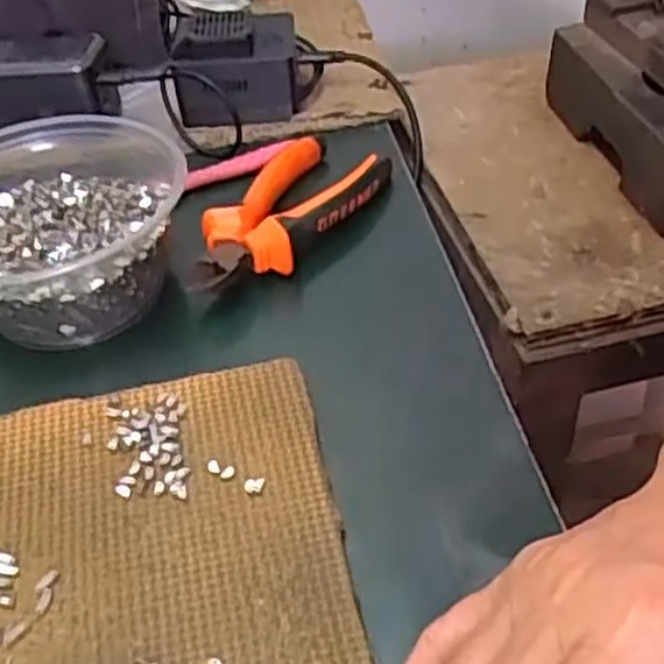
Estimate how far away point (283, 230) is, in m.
0.471
